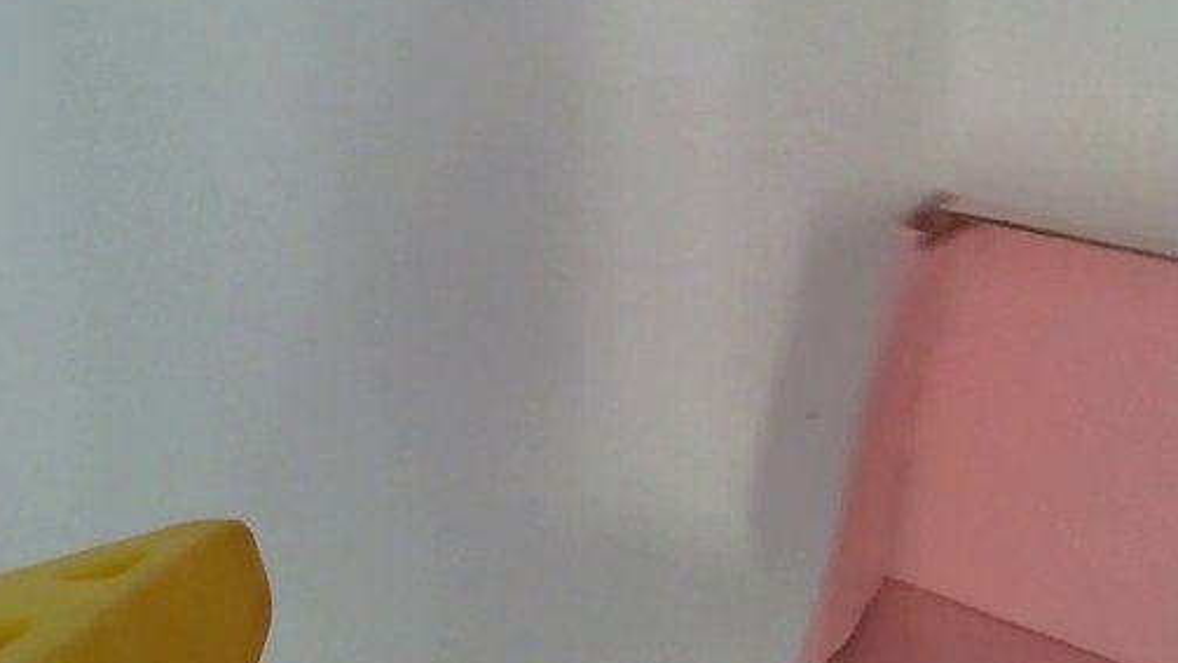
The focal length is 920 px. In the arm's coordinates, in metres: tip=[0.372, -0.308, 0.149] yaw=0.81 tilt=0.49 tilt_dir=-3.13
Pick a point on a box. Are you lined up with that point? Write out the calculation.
Box: pixel (1087, 404)
Going straight down, the gripper lands at: (936, 318)
Error right in the image ≈ 0.033 m
Error up in the image ≈ -0.017 m
Image right, in the arm's axes = (cos(yaw), sin(yaw)) = (cos(0.81), sin(0.81)) = (0.689, 0.724)
Image up, in the arm's axes = (-sin(yaw), cos(yaw)) = (-0.724, 0.689)
Move = error right × image right + error up × image up = 0.033 × (0.689, 0.724) + (-0.017) × (-0.724, 0.689) = (0.035, 0.012) m
New position = tip + move = (0.372, -0.308) + (0.035, 0.012) = (0.407, -0.296) m
Distance to move = √(0.035² + 0.012²) = 0.037 m
Lined up (within 0.02 m)? 0.037 ≥ 0.02, so no
